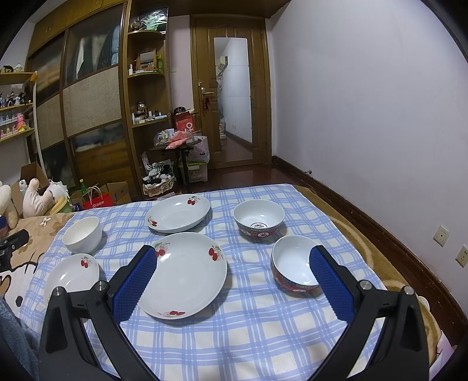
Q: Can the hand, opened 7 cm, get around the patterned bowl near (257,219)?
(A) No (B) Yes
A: (A) No
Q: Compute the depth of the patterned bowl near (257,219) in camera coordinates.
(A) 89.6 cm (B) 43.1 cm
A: (B) 43.1 cm
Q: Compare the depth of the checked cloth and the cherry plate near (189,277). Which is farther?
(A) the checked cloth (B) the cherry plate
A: (B) the cherry plate
